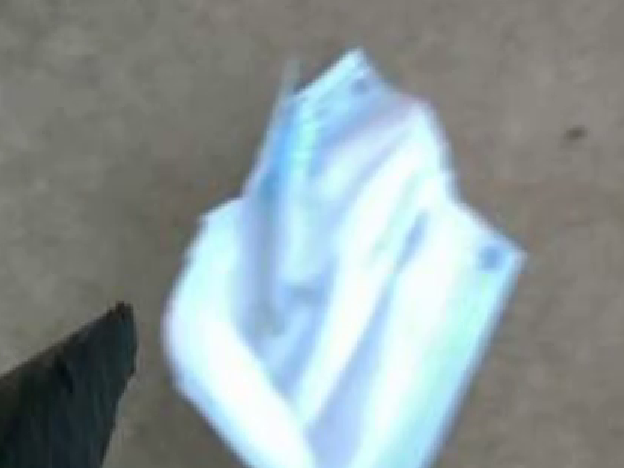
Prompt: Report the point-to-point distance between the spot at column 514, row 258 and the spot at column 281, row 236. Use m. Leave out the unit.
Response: 0.078

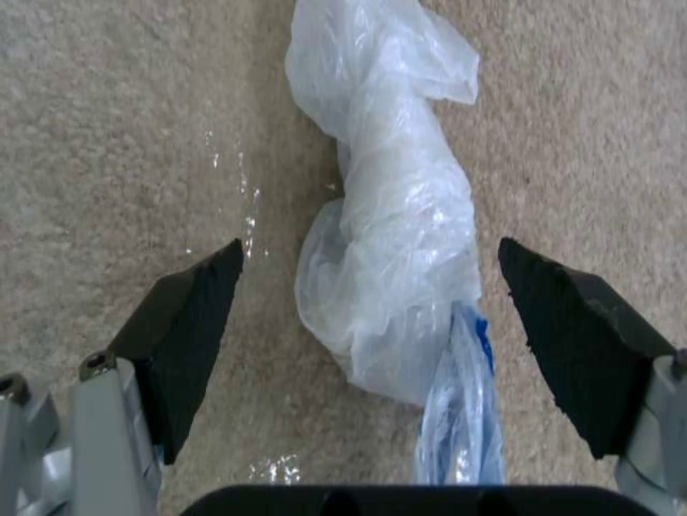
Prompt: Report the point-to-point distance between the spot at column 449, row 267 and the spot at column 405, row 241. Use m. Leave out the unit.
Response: 0.017

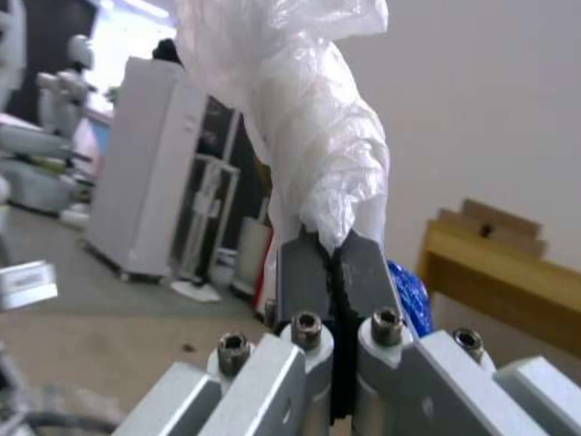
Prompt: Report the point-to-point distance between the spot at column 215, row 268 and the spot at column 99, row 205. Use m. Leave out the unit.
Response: 0.940

